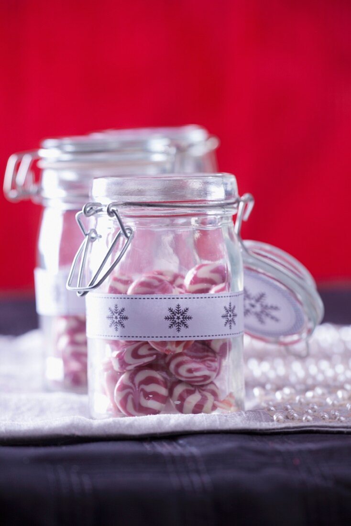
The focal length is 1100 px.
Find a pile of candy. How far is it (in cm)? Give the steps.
Pixel: (169, 359)
Edges: (158, 413), (191, 268)
Size in pixels = √((191 − 158)² + (413 − 268)²) = 149 px
Physical size ≈ 6.6 cm
Depth = focal length × physical size ÷ size in pixels = 1100 × 6.6 ÷ 149 = 48.7 cm
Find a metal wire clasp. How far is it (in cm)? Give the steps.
Pixel: (91, 239)
Edges: (80, 295), (112, 202)
Size in pixels = √((112 − 80)² + (295 − 202)²) = 98 px
Physical size ≈ 4.4 cm
Depth = focal length × physical size ÷ size in pixels = 1100 × 4.4 ÷ 98 = 49.4 cm
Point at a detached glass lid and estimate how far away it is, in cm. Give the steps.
Pixel: (276, 290)
Edges: (240, 200), (296, 342)
Size in pixels = √((296 − 240)² + (342 − 200)²) = 153 px
Physical size ≈ 7.6 cm
Depth = focal length × physical size ÷ size in pixels = 1100 × 7.6 ÷ 153 = 54.6 cm
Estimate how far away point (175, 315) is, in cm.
48.3
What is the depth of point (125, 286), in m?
0.49
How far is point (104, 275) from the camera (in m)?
0.49
